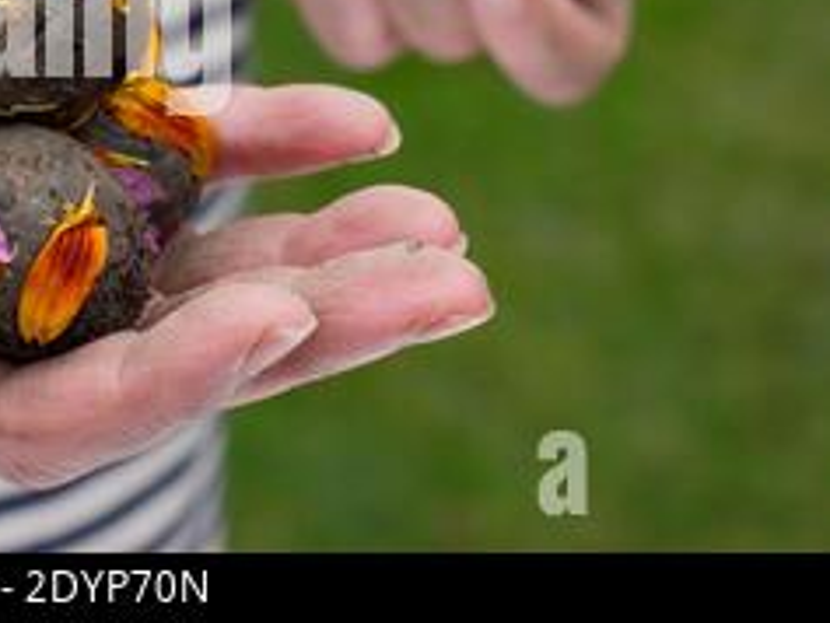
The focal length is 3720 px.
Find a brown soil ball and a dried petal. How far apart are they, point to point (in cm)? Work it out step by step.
Brown soil ball: pixel (22, 246), depth ≈ 53.2 cm
Dried petal: pixel (64, 274), depth ≈ 52.7 cm
Difference in the image plane ≈ 0.7 cm
Depth difference = 53.2 - 52.7 = 0.5 cm
Distance = √(difference in the image plane² + depth difference²) = √(0.7² + 0.5²) = 0.9 cm
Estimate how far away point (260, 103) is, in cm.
55.5
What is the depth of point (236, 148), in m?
0.559
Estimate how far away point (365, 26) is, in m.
0.662
